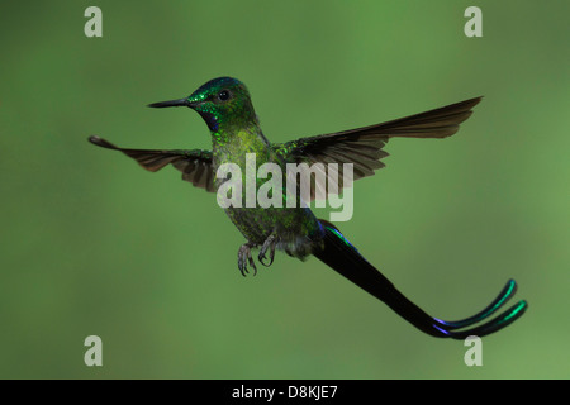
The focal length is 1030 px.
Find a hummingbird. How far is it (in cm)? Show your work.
Location: (302, 222)
Edge pixels: (150, 104), (522, 313)
Span in the image = √((522 − 150)² + (313 − 104)²) = 427 px
Real span ≈ 14.0 cm
Distance = focal length × real span / span in the image = 1030 × 14.0 / 427 = 33.8 cm
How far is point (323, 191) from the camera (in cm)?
37.2
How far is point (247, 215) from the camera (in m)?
0.33
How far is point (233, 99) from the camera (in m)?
0.32
